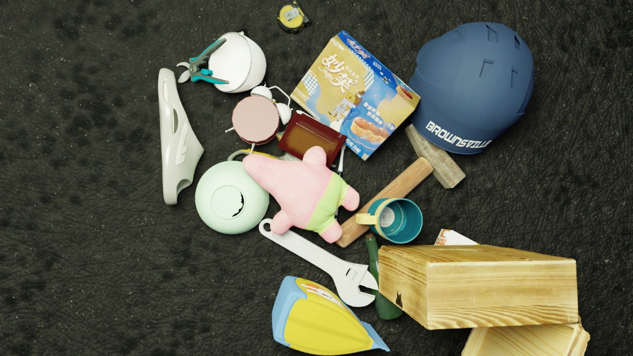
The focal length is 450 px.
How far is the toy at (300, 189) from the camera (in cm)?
87.2
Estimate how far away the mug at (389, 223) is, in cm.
87.3
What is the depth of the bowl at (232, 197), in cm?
89.1
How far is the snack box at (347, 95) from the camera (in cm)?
89.6
